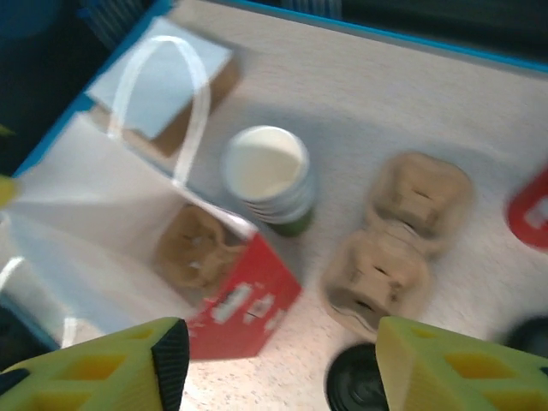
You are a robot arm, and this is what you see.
Query: Compute the lateral displacement of the red-and-white paper bag @ (119, 248) from the center of the fingertips.
Result: Around 189 millimetres left.
Query: The red-and-white paper bag @ (119, 248): how far in front of the fingers, along the direction the hand points?
Result: I'd say 267 millimetres.
Query: The red straw holder @ (532, 210) vs the cardboard cup carriers @ (396, 248), closer to tool tip?
Result: That would be the cardboard cup carriers.
Query: fingers to the cardboard carrier @ (193, 248) how far
Result: Around 411 millimetres to the cardboard carrier @ (193, 248).
